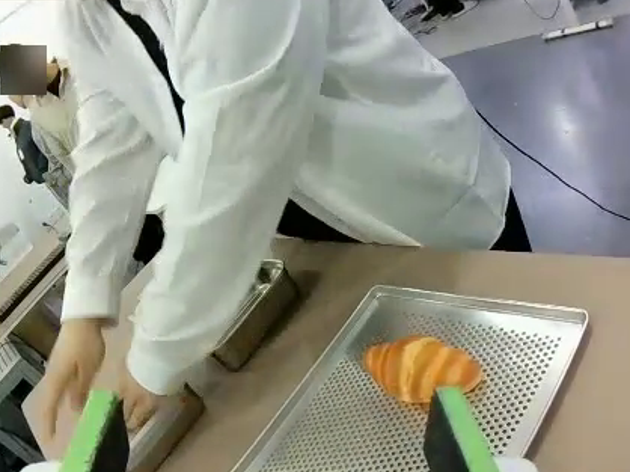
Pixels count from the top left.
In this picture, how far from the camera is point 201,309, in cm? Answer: 53.4 cm
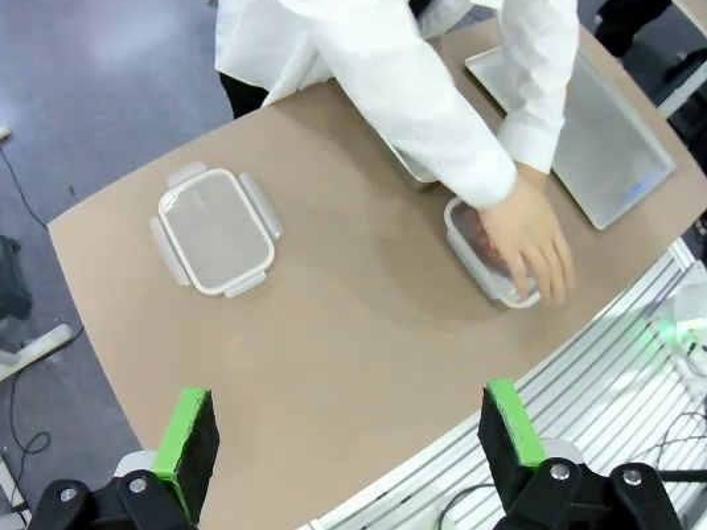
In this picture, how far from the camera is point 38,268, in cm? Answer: 149.0 cm
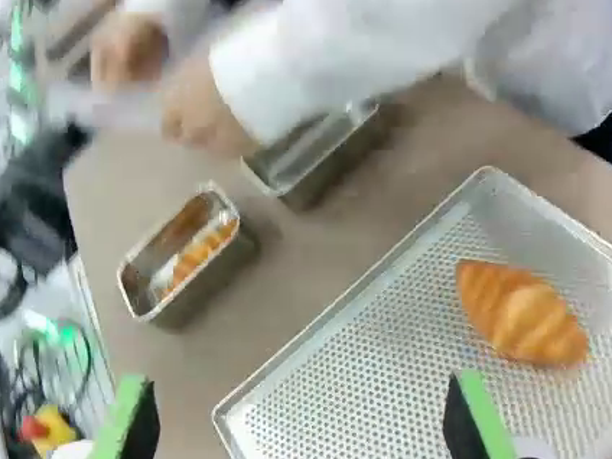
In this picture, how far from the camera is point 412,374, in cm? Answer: 46.9 cm
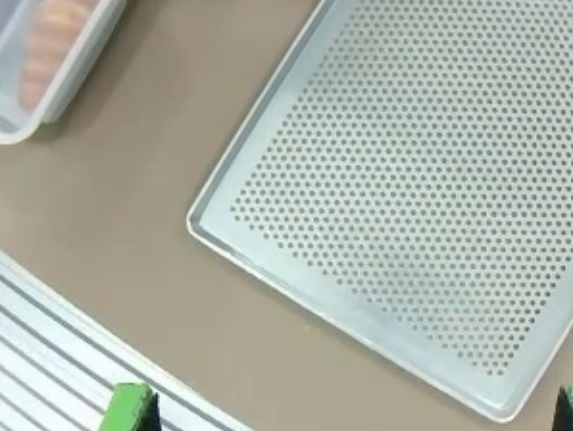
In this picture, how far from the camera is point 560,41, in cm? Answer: 53.0 cm
